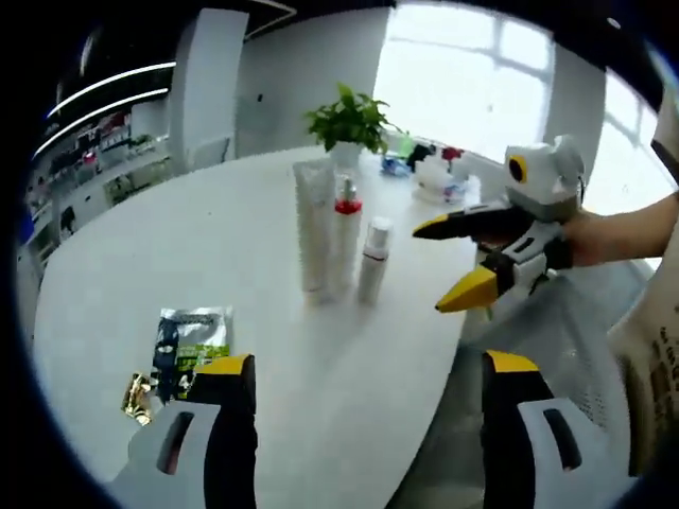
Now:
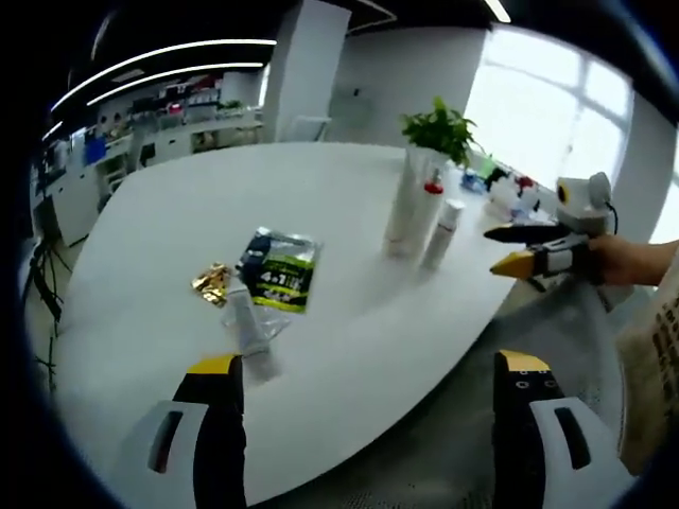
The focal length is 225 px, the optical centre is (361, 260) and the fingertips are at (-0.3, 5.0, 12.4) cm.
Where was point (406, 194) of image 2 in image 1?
[314, 230]
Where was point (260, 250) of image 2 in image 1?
[169, 344]
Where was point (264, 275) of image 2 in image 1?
[181, 380]
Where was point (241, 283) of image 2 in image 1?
[160, 402]
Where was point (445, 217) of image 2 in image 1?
[372, 245]
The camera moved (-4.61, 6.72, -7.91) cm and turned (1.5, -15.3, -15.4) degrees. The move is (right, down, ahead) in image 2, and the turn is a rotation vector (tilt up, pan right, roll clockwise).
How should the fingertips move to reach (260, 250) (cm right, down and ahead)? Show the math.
In image 1: (169, 344)
Lens distortion: too large to triangulate
Depth: about 32.7 cm
Right of the camera: about -15.8 cm
Down from the camera: about -1.6 cm
From the fingertips = (right, down, depth) - fingertips = (-15.8, -1.6, 32.7) - (-0.3, 5.0, 12.4) = (-15.5, -6.6, 20.3) cm
Would closing now pinch that exact spot? no
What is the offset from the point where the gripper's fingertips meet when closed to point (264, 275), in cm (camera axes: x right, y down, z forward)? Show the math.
In image 1: (181, 380)
Lens distortion: too large to triangulate
Depth: about 28.9 cm
Right of the camera: about -13.3 cm
Down from the camera: about 2.0 cm
From the fingertips = (right, down, depth) - fingertips = (-13.3, 2.0, 28.9) - (-0.3, 5.0, 12.4) = (-13.0, -3.0, 16.5) cm
Would closing now pinch that exact spot? no
